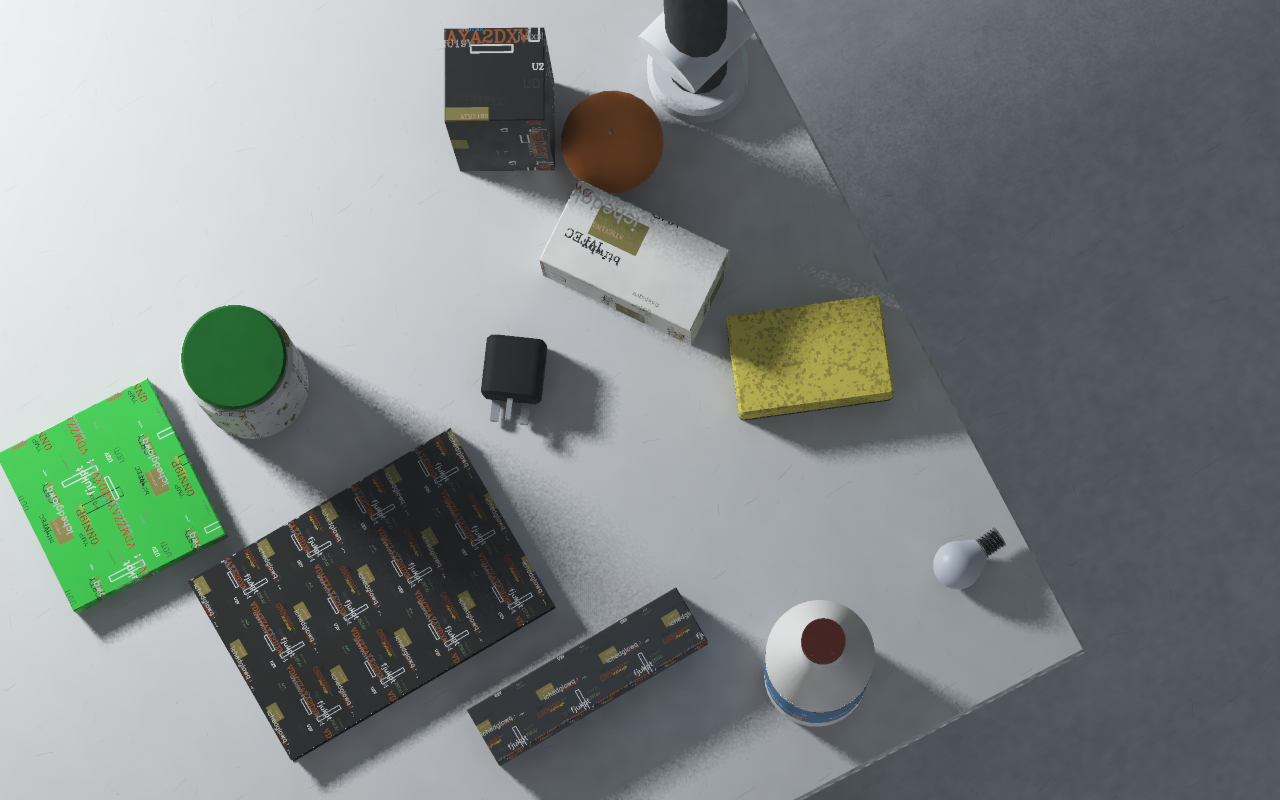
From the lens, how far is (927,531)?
3.493m

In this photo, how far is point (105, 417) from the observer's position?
11.467ft

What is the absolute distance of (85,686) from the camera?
348.9 cm

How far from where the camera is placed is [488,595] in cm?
347.4

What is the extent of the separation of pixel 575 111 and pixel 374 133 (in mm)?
161

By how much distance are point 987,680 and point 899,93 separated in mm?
868

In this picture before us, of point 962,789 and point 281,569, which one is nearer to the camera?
point 281,569

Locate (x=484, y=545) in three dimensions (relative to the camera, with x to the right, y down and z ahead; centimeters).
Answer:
(-11.4, 10.7, 347.9)

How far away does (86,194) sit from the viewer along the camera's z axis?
353.9cm

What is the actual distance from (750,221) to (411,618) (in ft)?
1.276

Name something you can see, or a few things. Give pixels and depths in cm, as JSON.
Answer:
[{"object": "jar", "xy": [244, 371], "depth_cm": 337.0}, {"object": "box", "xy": [635, 262], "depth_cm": 345.0}]

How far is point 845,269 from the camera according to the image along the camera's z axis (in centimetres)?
352.0

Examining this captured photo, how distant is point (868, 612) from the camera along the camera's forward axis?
3485 millimetres

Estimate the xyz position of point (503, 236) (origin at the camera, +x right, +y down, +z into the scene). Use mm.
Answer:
(-102, -122, 3529)

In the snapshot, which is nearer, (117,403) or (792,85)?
(117,403)

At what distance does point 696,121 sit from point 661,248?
126mm

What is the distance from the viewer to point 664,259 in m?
3.450
